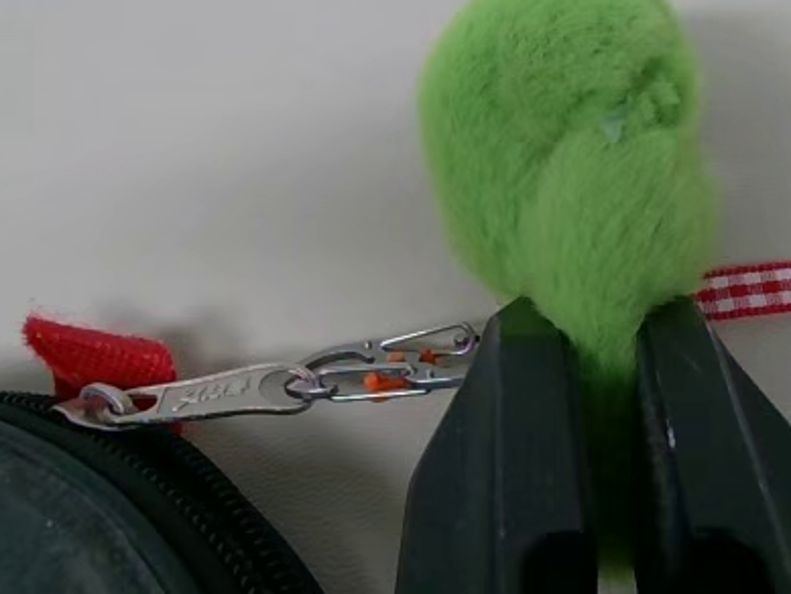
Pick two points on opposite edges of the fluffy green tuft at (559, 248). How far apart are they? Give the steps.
True span ≈ 2.8 cm
Opposite edges: (464, 261), (712, 228)
Apparent span = √((712 - 464)² + (261 - 228)²) = 250 px
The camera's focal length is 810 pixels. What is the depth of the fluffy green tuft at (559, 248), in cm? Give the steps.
Distance = focal length × true span / apparent span = 810 × 2.8 / 250 = 9.1 cm
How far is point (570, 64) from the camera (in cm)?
8.6
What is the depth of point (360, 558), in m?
0.107
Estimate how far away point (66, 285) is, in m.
0.140
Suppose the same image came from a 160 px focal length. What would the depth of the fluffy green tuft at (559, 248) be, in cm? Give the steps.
Distance = focal length × true span / apparent span = 160 × 2.8 / 250 = 1.8 cm
